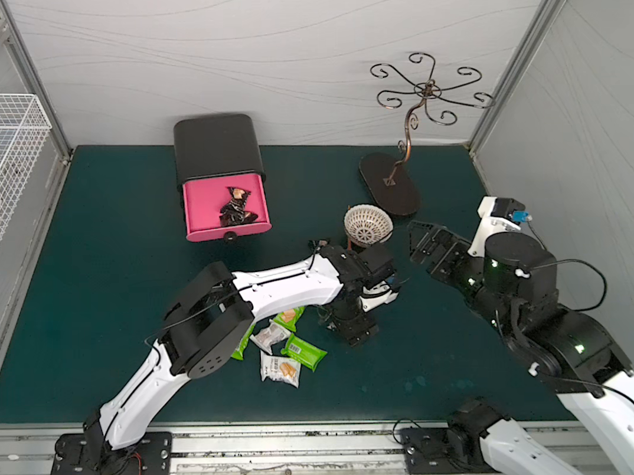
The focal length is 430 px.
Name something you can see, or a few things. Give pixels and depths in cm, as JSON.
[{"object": "black metal jewelry stand", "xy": [398, 197], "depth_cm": 111.0}, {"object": "white cookie packet", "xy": [274, 334], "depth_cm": 87.5}, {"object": "white cookie packet bottom", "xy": [279, 369], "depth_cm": 82.7}]
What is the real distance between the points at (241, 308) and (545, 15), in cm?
94.2
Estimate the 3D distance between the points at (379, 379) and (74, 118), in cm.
99.2
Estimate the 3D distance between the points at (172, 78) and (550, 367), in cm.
95.1
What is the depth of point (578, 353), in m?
0.450
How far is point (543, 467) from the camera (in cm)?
56.8
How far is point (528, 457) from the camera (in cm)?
58.8
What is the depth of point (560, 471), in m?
0.561
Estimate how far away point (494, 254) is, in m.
0.493
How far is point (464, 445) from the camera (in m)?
0.662
